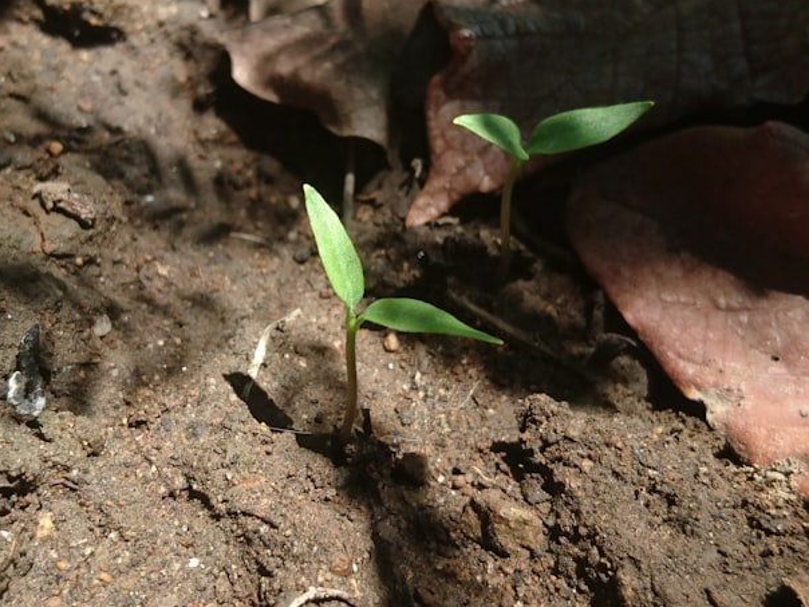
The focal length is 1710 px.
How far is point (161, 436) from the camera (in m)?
0.243
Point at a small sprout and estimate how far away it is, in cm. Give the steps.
Pixel: (379, 308)
Edge pixels: (307, 185), (390, 330)
Size in pixels = sqrt((390 - 307)**2 + (330 - 185)**2) = 167 px
Real size ~ 2.3 cm
Distance = focal length * real size / size in pixels = 1710 * 2.3 / 167 = 23.6 cm
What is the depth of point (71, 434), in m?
0.238
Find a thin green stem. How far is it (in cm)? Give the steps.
Pixel: (506, 216)
Edge pixels: (502, 283), (512, 156)
Size in pixels = sqrt((512 - 502)**2 + (283 - 156)**2) = 127 px
Real size ~ 1.9 cm
Distance = focal length * real size / size in pixels = 1710 * 1.9 / 127 = 25.6 cm
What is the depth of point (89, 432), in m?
0.240
